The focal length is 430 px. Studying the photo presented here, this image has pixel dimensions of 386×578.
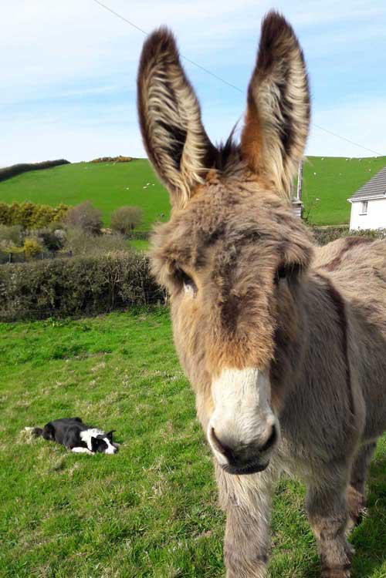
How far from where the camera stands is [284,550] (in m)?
3.41

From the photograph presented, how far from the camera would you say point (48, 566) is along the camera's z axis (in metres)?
3.49

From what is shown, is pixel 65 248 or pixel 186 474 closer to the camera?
pixel 186 474

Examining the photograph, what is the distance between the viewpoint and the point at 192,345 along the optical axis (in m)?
2.05

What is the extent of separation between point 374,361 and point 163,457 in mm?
2869

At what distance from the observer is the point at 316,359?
259cm

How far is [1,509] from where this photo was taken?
177 inches

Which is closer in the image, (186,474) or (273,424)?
(273,424)

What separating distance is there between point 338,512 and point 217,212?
210 cm

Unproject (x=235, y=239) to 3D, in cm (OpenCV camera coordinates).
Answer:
(18, -22, 189)

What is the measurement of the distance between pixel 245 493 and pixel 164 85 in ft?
7.77

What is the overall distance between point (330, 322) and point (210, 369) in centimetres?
119

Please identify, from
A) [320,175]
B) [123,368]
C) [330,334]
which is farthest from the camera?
[320,175]

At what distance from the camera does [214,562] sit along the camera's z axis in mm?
3318

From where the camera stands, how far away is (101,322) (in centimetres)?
1402

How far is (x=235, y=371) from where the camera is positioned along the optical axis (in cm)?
171

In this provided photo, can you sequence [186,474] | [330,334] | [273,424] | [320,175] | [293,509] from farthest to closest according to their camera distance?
[320,175] > [186,474] > [293,509] > [330,334] > [273,424]

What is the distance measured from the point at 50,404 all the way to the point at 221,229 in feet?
22.4

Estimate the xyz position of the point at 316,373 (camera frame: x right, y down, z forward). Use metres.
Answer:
(0.73, 0.50, 2.58)

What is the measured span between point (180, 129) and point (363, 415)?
2.07 m

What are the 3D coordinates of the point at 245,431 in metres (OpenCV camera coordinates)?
(0.20, 0.54, 1.63)

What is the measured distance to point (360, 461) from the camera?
12.7 ft

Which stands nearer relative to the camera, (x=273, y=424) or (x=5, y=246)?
(x=273, y=424)
